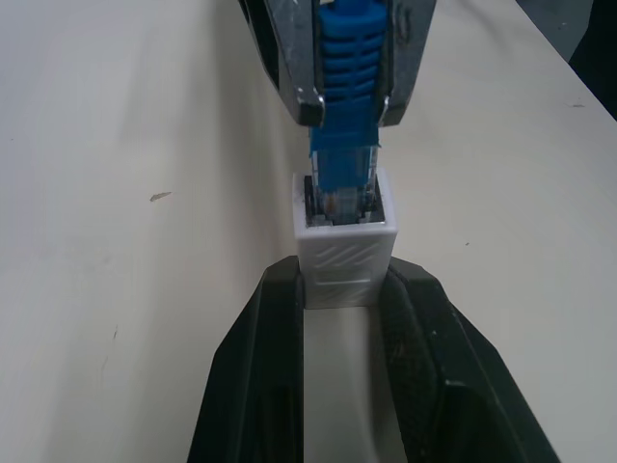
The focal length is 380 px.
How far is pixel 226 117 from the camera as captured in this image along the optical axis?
0.481 ft

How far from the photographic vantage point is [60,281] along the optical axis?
0.105m

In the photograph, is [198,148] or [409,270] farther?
[198,148]

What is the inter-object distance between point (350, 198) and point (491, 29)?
0.174 metres

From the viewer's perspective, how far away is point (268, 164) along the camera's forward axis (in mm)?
131

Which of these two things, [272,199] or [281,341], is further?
[272,199]

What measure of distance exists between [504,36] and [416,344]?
187 millimetres

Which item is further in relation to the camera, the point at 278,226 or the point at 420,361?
the point at 278,226

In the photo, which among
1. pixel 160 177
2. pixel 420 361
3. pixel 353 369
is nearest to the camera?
pixel 420 361

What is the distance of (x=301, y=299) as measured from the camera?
8.3 centimetres

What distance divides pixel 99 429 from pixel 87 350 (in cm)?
2.0

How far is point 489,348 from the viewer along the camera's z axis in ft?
0.209

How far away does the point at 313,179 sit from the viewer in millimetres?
73

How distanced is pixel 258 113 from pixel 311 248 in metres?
0.088

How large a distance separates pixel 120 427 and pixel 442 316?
0.243 feet

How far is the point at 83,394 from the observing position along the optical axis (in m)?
0.089

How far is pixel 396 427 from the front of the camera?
82 millimetres

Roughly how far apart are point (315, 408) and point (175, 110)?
0.122 m

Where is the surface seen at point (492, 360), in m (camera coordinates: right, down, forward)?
(0.030, 0.021, 0.062)

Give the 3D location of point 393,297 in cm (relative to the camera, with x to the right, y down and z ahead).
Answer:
(1.8, 1.3, 8.0)

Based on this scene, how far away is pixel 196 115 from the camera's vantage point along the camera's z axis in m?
0.148

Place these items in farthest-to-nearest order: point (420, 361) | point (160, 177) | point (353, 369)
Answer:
point (160, 177) > point (353, 369) > point (420, 361)

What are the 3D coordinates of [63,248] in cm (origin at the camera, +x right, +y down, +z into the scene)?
(-7.3, 0.4, 11.1)
